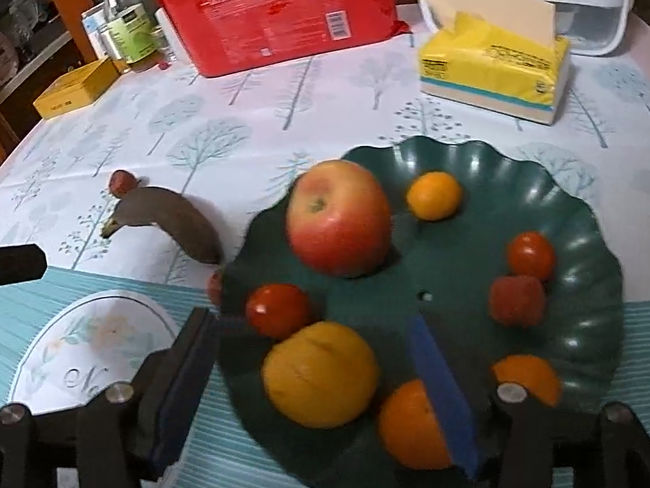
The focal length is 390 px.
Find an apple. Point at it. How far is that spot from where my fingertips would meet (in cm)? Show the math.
Where the fingertips would meet: pixel (316, 320), depth ≈ 12.9 cm
Apple: pixel (338, 217), depth ≈ 21.2 cm
Forward = object depth − fingertip depth = 21.2 − 12.9 = 8.3 cm
Right of the fingertips ≈ 1.2 cm
Down from the fingertips ≈ -3.4 cm
Straight-line distance = √(forward² + right² + down²) = √(8.3² + 1.2² + (-3.4)²) = 9.0 cm
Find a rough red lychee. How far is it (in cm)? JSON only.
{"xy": [516, 299], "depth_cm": 17.0}
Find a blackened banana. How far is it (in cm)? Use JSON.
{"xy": [175, 220], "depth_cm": 29.1}
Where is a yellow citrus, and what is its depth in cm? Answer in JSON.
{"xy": [319, 371], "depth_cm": 15.9}
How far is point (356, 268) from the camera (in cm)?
22.4
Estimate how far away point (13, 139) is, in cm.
113.2
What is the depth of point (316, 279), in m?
0.249
